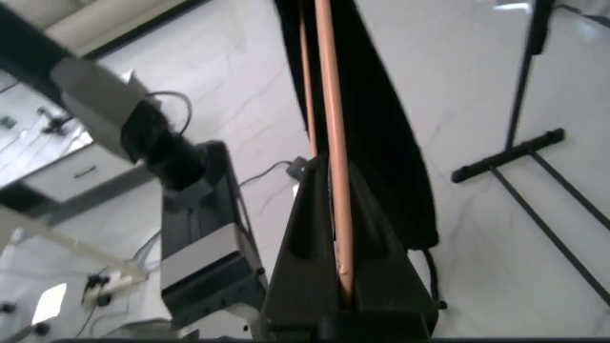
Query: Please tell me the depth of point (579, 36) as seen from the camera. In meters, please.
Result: 1.311
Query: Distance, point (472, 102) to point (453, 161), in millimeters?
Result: 326
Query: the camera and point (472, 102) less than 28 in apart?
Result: no
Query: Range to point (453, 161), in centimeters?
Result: 119.9
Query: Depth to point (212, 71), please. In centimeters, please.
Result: 239.7
